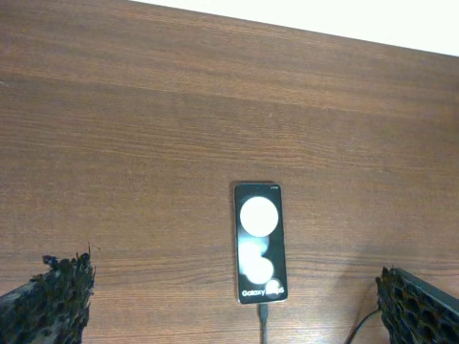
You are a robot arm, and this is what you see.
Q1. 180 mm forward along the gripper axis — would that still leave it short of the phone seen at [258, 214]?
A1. yes

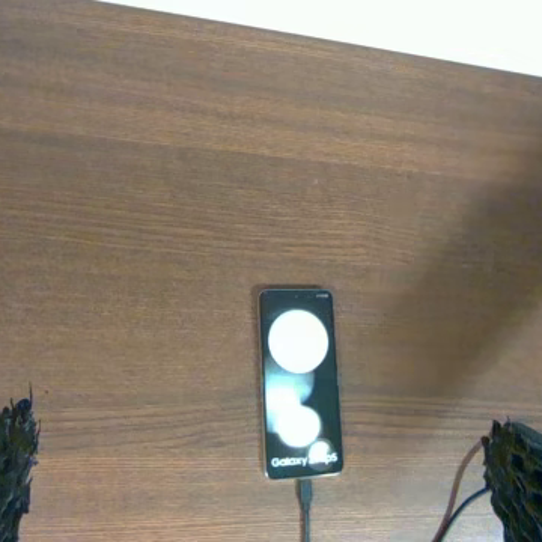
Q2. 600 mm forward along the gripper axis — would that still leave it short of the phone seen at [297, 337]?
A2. no

